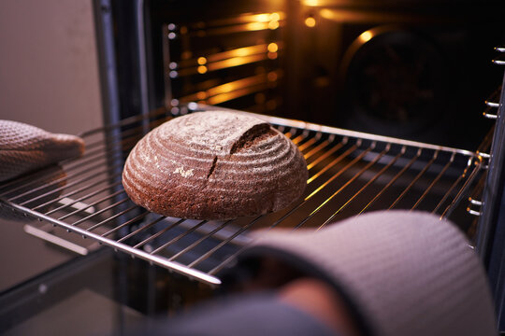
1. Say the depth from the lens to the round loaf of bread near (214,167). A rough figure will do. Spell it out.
eight hundred sixty-three millimetres
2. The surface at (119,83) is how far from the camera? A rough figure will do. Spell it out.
one thousand ninety-one millimetres
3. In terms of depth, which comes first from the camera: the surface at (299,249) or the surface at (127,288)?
the surface at (299,249)
